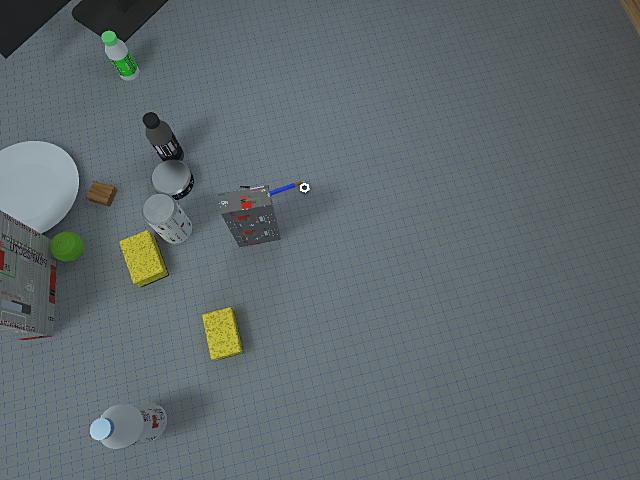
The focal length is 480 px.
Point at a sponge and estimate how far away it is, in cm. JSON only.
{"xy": [144, 258], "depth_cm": 94.8}
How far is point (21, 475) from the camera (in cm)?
86.5
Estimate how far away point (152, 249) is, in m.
0.954
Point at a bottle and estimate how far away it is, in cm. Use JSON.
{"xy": [120, 56], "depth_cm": 105.1}
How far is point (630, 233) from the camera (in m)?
1.006
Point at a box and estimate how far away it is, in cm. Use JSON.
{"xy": [250, 215], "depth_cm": 84.5}
